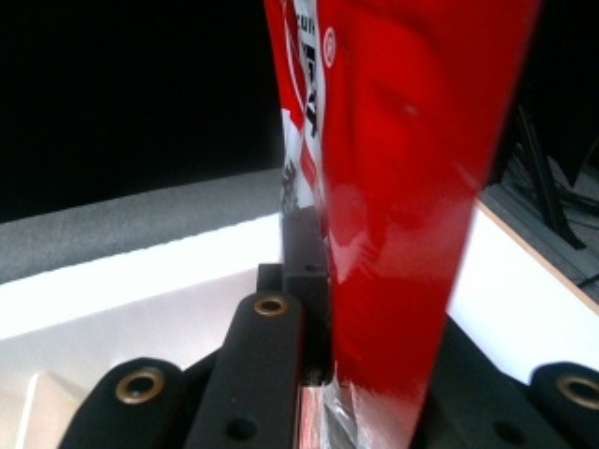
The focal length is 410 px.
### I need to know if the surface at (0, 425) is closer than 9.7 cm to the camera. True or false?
False.

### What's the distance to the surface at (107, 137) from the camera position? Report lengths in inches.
It's 41.4 in away.

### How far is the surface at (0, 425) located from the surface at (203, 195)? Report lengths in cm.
Somewhere around 127.9 cm.

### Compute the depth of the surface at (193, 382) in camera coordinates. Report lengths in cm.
Around 6.4 cm.

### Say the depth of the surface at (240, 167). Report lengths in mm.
Maybe 1250 mm.

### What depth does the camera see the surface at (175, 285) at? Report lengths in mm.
230 mm or so.

